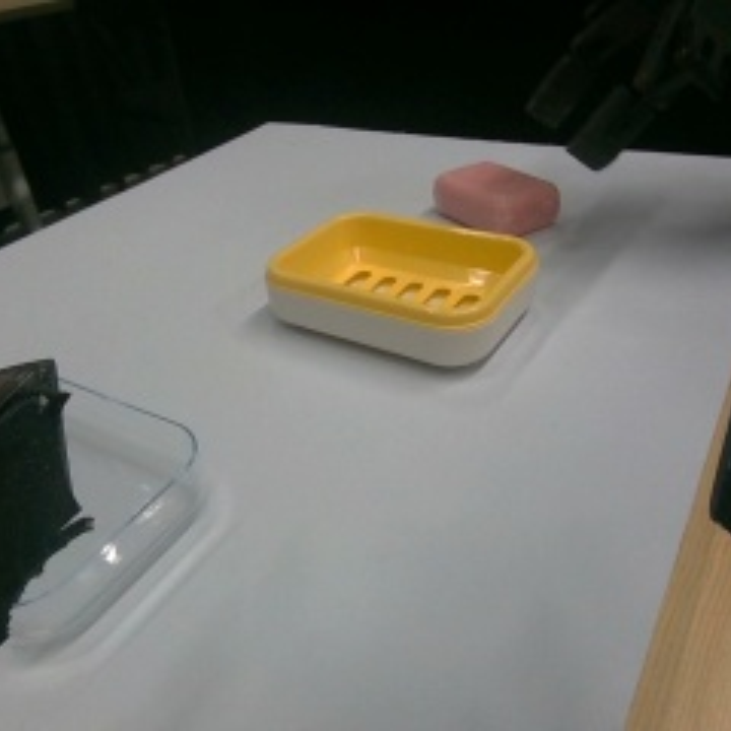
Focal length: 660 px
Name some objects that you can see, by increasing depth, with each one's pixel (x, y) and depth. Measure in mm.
1. clear glass container: [132, 470]; 289 mm
2. yellow soap dish: [424, 290]; 373 mm
3. pink soap bar: [488, 196]; 436 mm

